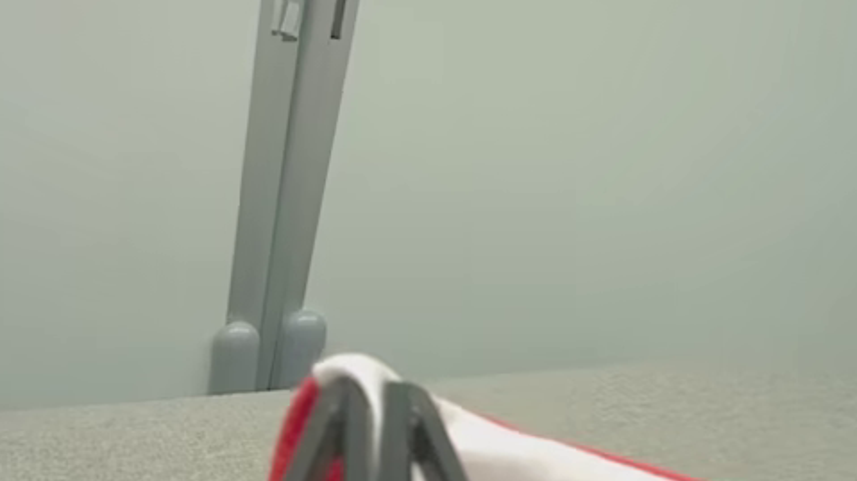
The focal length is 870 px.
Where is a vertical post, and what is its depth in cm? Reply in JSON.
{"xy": [308, 109], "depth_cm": 63.0}
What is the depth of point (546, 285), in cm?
82.1
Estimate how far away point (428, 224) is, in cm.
72.8
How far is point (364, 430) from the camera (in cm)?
9.2
